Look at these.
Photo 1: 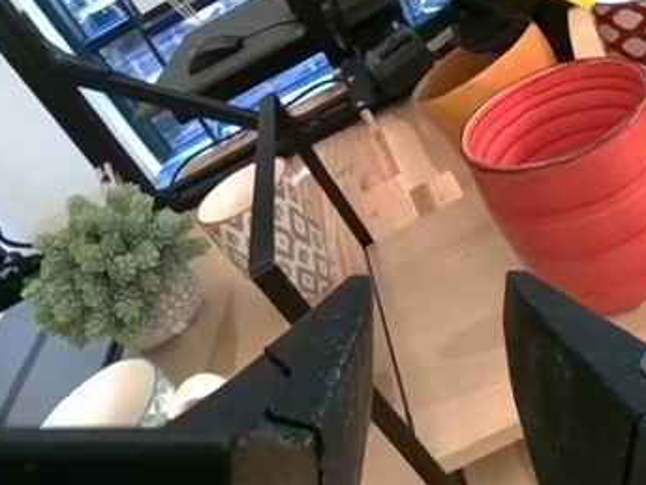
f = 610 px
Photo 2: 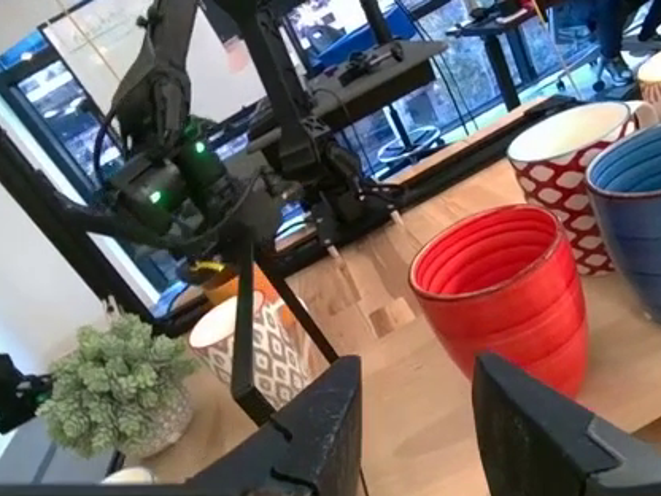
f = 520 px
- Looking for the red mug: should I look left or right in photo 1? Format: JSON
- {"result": "right"}
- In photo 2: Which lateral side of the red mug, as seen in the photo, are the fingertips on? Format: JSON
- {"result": "left"}
